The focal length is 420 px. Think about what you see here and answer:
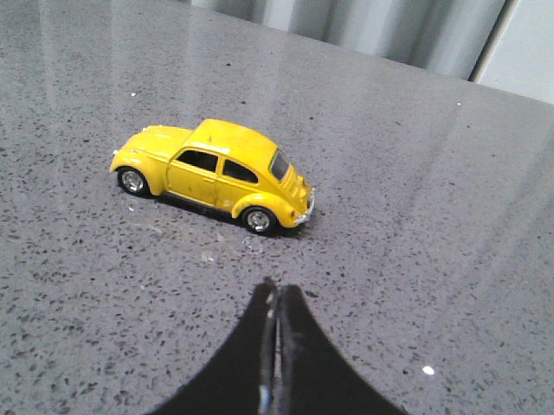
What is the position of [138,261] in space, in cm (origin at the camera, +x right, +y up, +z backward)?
(-6.3, -2.8, -18.7)

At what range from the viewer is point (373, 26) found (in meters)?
0.599

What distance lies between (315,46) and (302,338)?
0.537 metres

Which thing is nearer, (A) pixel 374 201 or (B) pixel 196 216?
(B) pixel 196 216

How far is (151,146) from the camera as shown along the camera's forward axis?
218 mm

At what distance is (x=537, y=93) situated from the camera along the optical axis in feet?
1.923

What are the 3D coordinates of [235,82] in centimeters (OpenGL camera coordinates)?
(-4.2, 10.7, -39.1)

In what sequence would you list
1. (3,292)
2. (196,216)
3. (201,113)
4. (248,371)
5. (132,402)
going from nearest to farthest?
(248,371), (132,402), (3,292), (196,216), (201,113)

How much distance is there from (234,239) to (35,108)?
167 mm

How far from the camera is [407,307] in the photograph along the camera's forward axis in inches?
7.89

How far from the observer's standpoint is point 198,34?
49.1 centimetres

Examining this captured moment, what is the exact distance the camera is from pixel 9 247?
0.583ft

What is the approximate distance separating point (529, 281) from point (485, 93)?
1.237 ft

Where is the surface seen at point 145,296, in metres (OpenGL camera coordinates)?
(-0.055, -0.040, -0.172)

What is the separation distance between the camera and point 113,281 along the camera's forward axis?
0.574 feet

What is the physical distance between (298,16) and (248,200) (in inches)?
18.55

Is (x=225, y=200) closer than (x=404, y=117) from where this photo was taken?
Yes

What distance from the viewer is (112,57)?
0.375 meters

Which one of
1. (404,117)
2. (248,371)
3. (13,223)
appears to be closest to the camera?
(248,371)

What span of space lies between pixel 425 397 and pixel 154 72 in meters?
0.321

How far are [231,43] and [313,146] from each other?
0.235 metres

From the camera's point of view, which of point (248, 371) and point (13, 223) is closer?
point (248, 371)

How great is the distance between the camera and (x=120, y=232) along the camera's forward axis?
0.200 metres
